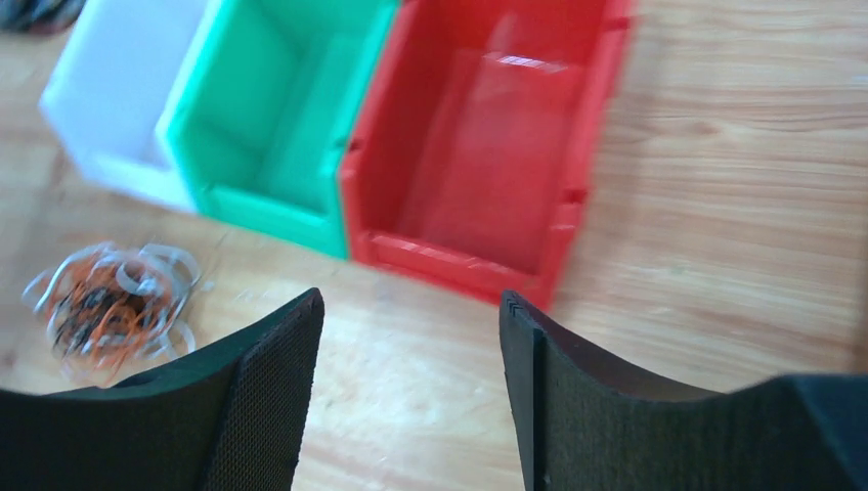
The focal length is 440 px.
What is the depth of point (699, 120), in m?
0.264
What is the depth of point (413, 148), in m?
0.286
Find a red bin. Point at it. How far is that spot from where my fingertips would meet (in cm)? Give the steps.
Where the fingertips would meet: pixel (412, 301), depth ~ 14.9 cm
Red bin: pixel (465, 168), depth ~ 29.4 cm
Forward = object depth - fingertip depth = 29.4 - 14.9 = 14.5 cm
Right of the fingertips ~ 2.9 cm
Down from the fingertips ~ -6.9 cm
Total distance = sqrt(forward**2 + right**2 + down**2) = sqrt(14.5**2 + 2.9**2 + (-6.9)**2) = 16.3 cm
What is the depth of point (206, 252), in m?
0.336
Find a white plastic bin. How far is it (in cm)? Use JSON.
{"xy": [106, 92], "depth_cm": 33.0}
